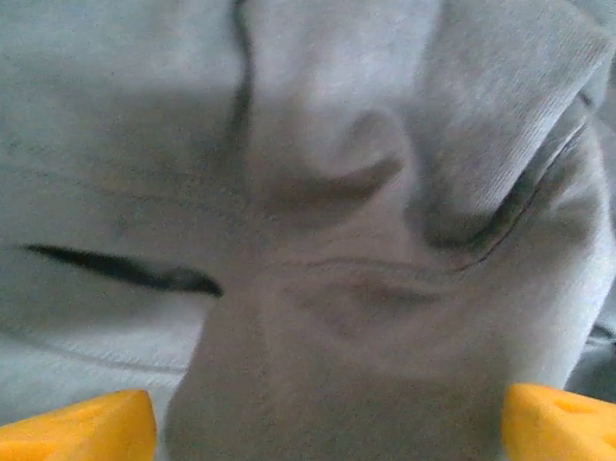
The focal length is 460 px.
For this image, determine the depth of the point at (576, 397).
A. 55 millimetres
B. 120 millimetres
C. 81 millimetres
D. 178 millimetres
C
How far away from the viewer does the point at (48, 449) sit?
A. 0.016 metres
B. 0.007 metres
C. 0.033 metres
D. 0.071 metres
D
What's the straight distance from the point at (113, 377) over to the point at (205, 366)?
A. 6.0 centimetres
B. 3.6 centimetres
A
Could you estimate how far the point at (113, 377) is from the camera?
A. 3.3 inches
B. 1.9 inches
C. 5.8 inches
C
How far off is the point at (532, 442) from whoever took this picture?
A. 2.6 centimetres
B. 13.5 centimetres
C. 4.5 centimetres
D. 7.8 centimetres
D
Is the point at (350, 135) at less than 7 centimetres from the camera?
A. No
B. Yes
A
